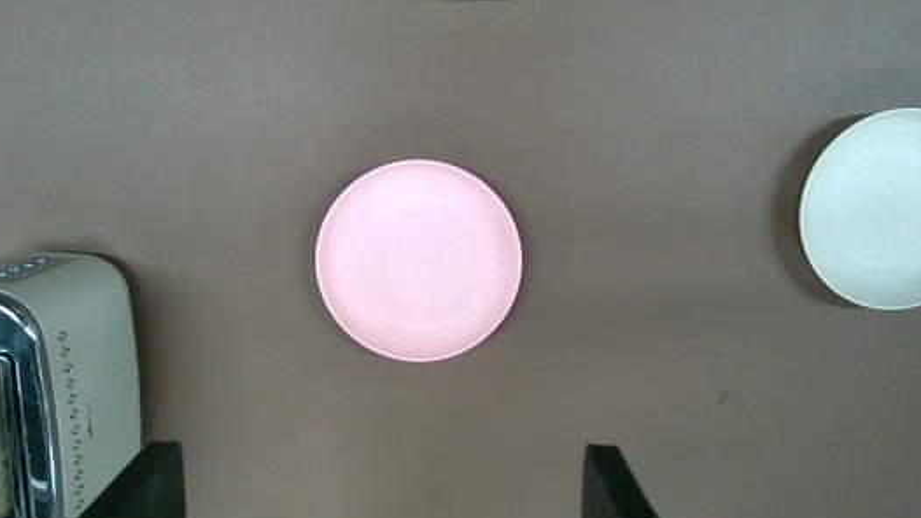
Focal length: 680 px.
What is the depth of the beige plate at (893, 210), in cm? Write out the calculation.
Physical size ≈ 19.4 cm
Edge pixels: (889, 111), (889, 310)
Size in the image = 310 − 111 = 199 px
Depth = focal length × physical size ÷ size in the image = 680 × 19.4 ÷ 199 = 66.3 cm
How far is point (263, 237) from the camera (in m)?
0.676
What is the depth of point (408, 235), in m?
0.674
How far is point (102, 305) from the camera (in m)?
0.613
